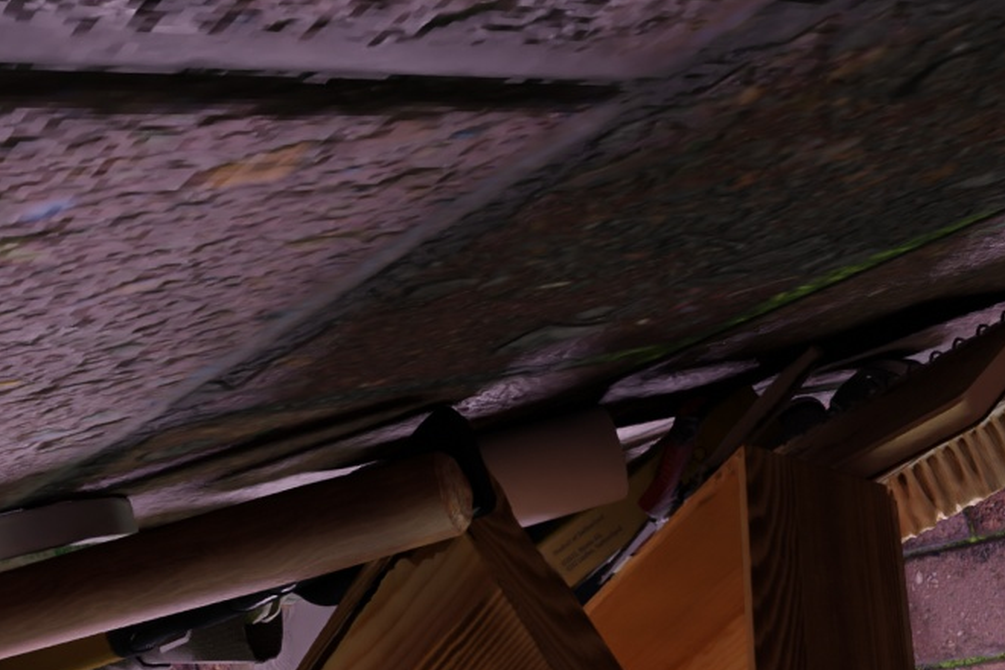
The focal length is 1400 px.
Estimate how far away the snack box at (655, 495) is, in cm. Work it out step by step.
Edges: (545, 557), (757, 397)
Actual size ~ 17.0 cm
Size in pixels = sqrt((757 - 545)**2 + (557 - 397)**2) = 266 px
Depth = focal length * actual size / size in pixels = 1400 * 17.0 / 266 = 89.5 cm
